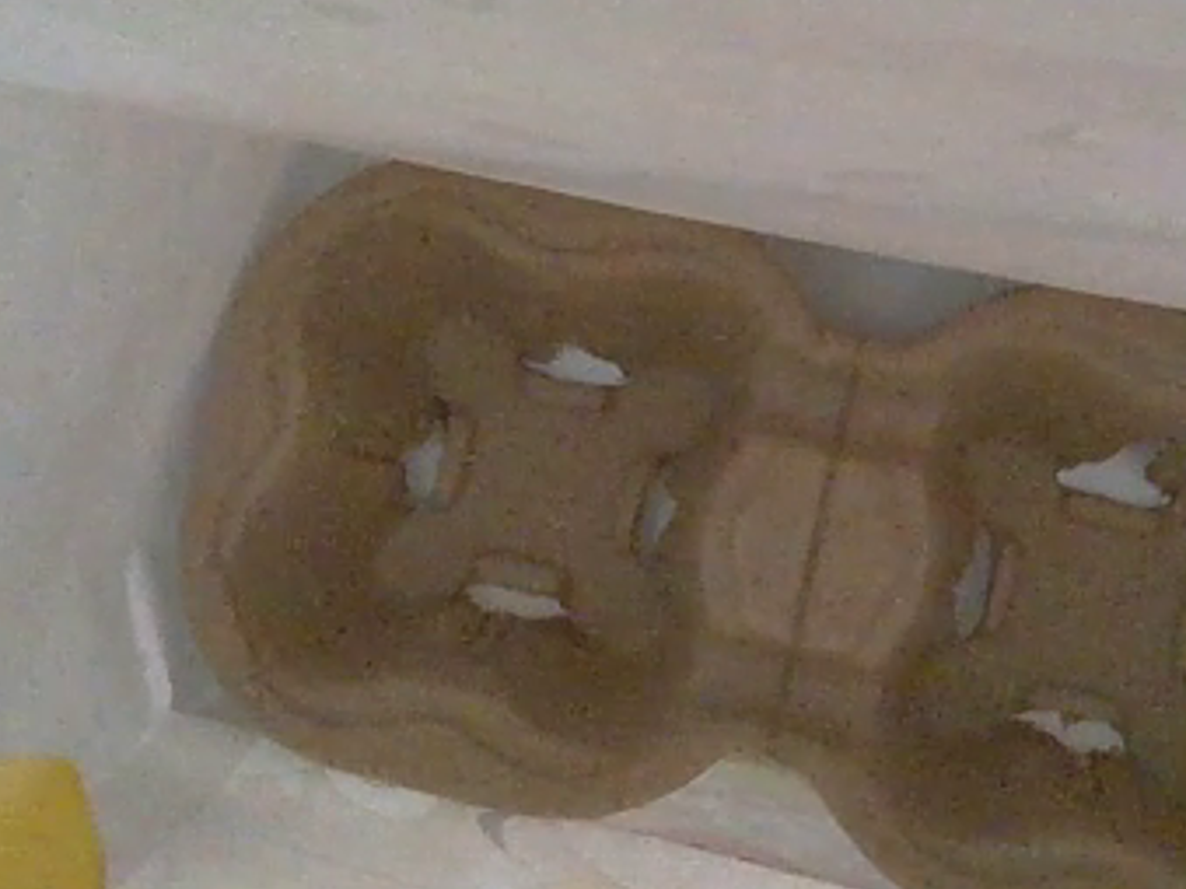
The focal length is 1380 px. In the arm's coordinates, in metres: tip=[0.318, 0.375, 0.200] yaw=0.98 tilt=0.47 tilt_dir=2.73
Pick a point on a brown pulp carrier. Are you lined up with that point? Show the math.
Brown pulp carrier: at (830, 586)
Going straight down, the gripper lands at: (810, 537)
Error right in the image ~ 0.004 m
Error up in the image ~ -0.008 m
Image right, in the arm's axes = (cos(yaw), sin(yaw)) = (cos(0.98), sin(0.98)) = (0.557, 0.830)
Image up, in the arm's axes = (-sin(yaw), cos(yaw)) = (-0.830, 0.557)
Move = error right * image right + error up * image up = 0.004 * (0.557, 0.830) + (-0.008) * (-0.830, 0.557) = (0.009, -0.001) m
New position = tip + move = (0.318, 0.375) + (0.009, -0.001) = (0.327, 0.374) m
Length of the move = sqrt(0.009**2 + (-0.001)**2) = 0.009 m
Lined up (within 0.02 m)? 0.009 < 0.02, so yes
